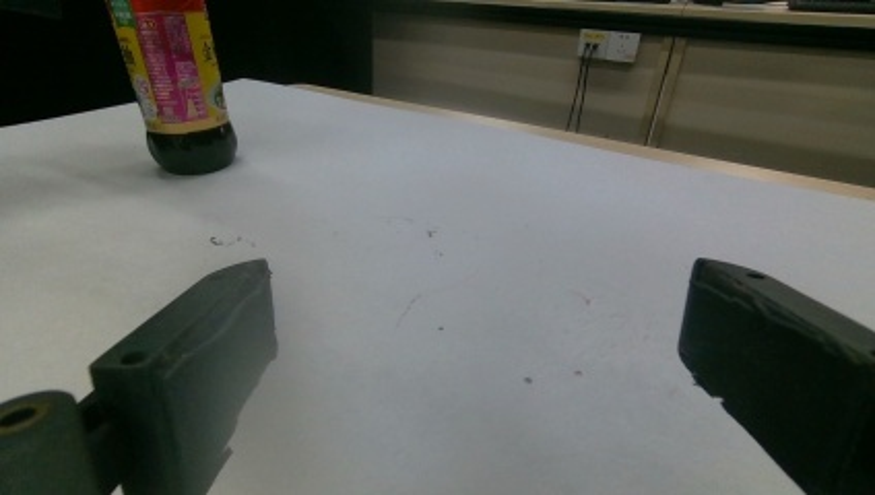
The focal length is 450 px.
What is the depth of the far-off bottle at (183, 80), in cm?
31.4
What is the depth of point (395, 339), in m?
0.201
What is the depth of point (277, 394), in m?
0.173
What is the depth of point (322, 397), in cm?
17.3
